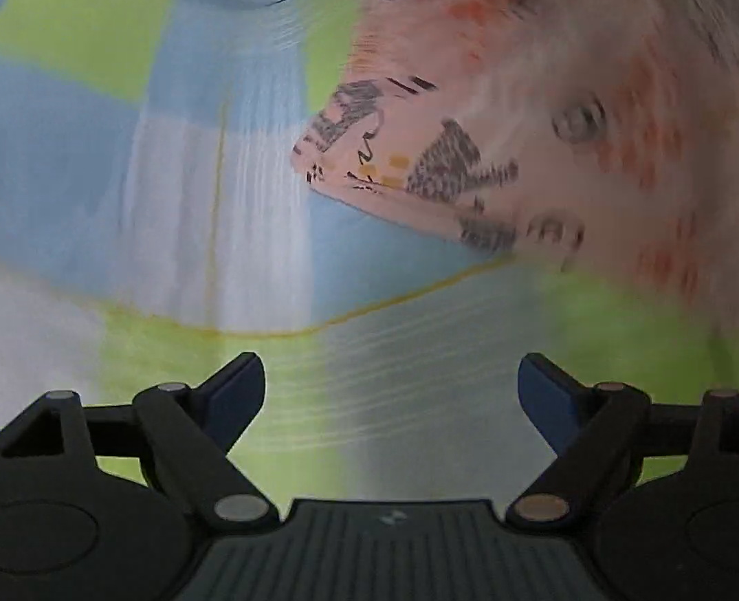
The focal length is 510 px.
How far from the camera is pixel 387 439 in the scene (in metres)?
0.283

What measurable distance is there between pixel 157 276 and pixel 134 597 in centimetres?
28.3

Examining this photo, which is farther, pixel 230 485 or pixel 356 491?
pixel 356 491

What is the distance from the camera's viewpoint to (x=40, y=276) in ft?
0.809

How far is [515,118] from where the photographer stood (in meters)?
0.264

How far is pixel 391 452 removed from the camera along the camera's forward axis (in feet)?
0.919

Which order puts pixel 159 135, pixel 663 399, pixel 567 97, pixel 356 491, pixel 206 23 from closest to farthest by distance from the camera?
pixel 663 399 → pixel 567 97 → pixel 356 491 → pixel 159 135 → pixel 206 23

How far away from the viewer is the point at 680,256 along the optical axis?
206 mm

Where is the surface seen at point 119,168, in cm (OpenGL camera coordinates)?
(-17.6, 8.7, -31.8)

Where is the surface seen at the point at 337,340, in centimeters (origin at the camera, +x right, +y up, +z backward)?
(-2.0, -2.5, -32.0)

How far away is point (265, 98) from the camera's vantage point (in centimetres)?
41.9

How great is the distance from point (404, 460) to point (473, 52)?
0.253 meters

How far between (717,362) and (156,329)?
0.984 ft

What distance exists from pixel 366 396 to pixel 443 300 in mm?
73

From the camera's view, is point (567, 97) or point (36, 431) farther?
point (567, 97)

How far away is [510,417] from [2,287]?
10.91 inches

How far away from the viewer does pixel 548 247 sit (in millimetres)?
246

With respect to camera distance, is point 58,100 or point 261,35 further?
point 261,35

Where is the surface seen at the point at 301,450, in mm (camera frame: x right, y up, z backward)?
(-42, -93, -304)

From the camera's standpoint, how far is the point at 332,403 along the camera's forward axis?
0.310 meters

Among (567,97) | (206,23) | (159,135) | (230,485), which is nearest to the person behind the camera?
(230,485)

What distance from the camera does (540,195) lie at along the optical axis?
0.818 ft

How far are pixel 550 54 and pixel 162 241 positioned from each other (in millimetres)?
273
